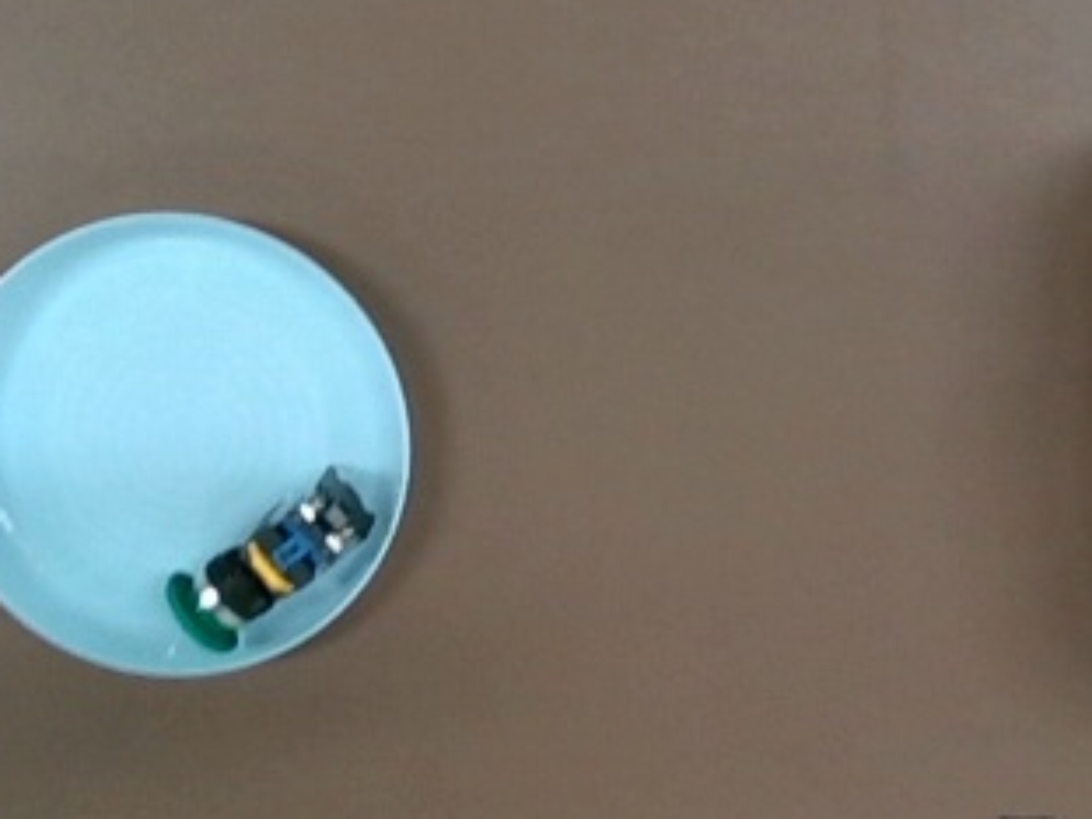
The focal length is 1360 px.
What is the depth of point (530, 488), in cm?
56.2
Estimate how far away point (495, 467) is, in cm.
56.1
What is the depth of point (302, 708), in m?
0.566
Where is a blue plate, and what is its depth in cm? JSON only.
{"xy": [162, 376], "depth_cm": 54.5}
